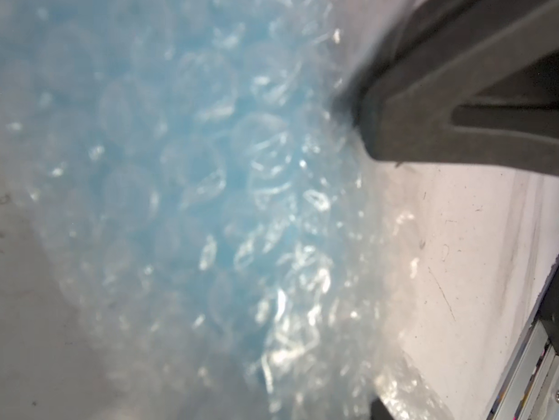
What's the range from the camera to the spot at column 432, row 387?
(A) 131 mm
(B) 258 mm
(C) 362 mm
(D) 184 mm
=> D
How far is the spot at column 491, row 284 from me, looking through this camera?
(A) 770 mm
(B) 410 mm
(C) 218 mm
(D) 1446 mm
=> C
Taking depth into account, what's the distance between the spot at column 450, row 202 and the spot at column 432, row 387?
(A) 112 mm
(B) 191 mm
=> A
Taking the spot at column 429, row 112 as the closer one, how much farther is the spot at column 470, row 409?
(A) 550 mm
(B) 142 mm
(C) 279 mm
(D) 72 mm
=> B
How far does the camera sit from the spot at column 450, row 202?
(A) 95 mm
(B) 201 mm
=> B
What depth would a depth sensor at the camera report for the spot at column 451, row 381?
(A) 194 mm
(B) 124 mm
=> A
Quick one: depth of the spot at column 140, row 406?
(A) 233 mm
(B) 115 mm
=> B
